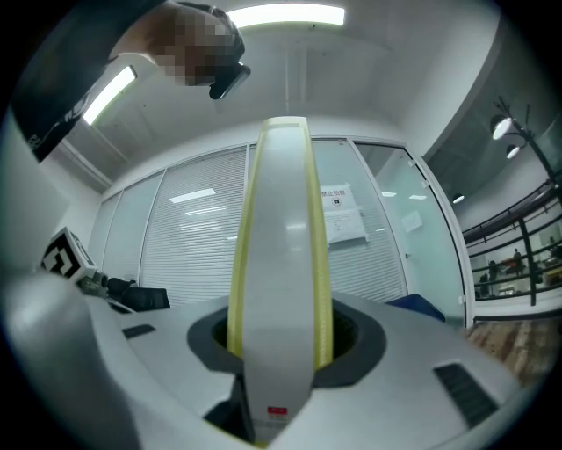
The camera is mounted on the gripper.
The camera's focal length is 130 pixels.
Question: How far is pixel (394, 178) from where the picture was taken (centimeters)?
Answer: Approximately 113.1 centimeters

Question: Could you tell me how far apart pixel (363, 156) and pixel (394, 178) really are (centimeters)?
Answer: Approximately 41.3 centimeters

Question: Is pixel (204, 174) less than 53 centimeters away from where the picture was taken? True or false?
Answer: False

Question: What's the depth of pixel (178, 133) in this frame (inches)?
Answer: Approximately 61.5 inches

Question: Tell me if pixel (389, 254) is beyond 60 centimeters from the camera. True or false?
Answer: True

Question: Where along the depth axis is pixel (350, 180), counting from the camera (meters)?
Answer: Approximately 1.041 meters

